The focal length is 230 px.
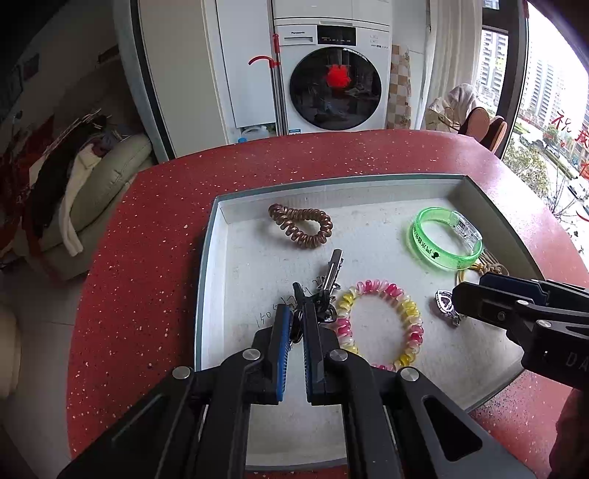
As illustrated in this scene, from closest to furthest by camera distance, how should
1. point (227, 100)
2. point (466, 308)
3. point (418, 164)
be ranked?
point (466, 308) → point (418, 164) → point (227, 100)

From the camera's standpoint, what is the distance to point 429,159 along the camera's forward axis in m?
0.302

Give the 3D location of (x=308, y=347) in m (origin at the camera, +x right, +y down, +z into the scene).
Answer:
(0.005, 0.039, 0.087)

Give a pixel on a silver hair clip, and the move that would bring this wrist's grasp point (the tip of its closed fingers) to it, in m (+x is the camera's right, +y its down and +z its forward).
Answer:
(331,271), offset (0.025, -0.021, 0.032)

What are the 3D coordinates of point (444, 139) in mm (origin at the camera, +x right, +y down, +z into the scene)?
(310, -236, 361)

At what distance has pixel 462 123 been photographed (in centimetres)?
66.8

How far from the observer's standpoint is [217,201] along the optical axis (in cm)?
19.9

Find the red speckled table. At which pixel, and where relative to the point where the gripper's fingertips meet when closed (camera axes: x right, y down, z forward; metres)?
(147,258), offset (-0.163, -0.028, 0.078)

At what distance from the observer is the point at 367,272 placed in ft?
0.575

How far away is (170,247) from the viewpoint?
0.702ft

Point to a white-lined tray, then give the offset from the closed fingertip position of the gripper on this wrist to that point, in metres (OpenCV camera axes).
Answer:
(257,423), offset (-0.025, 0.073, -0.019)

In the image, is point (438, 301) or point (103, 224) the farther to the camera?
point (103, 224)

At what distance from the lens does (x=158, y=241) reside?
0.729ft

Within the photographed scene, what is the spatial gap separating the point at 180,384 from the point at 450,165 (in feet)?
1.368

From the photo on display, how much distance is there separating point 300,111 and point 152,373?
1238mm

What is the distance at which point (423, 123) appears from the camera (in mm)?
874

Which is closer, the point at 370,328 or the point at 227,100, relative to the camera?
the point at 370,328

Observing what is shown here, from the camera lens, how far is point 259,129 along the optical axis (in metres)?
1.135

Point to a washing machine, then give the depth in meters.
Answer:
(335, 77), 0.886 meters

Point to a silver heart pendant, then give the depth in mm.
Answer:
(445, 301), 148 mm

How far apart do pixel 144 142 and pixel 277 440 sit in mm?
1109

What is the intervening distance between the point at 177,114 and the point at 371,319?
100.3 cm

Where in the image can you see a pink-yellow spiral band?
(383, 324)
